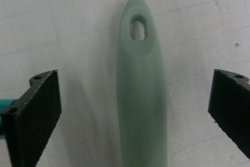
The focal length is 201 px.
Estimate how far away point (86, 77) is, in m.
0.11
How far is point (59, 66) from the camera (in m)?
0.11
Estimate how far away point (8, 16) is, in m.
0.11
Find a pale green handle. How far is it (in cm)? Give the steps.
Pixel: (140, 68)
Endpoints: (117, 91), (165, 89)
Span in pixels = sqrt((165 - 117)**2 + (91 - 89)**2) = 48 px
Real span ~ 2.6 cm
Distance from the camera = focal length * real span / span in pixels = 201 * 2.6 / 48 = 10.9 cm
